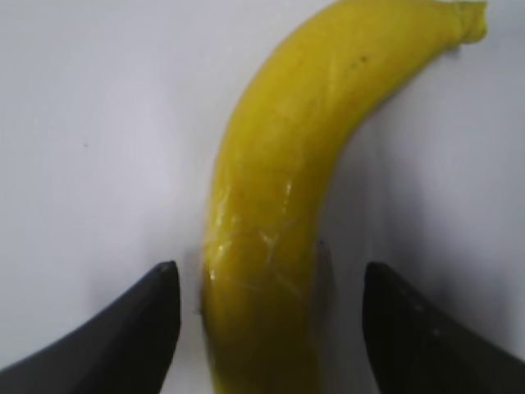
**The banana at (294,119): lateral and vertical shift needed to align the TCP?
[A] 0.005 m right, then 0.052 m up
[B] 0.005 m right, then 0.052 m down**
A

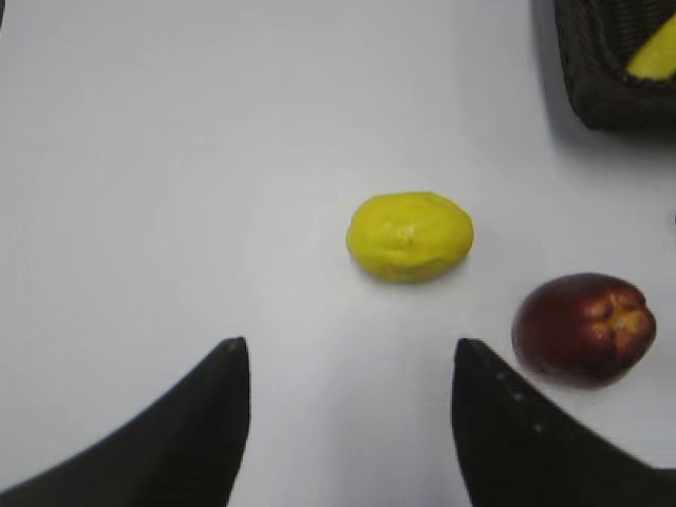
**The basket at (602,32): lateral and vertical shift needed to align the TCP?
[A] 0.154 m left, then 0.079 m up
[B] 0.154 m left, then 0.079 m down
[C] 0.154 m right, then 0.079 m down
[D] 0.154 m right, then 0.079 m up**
D

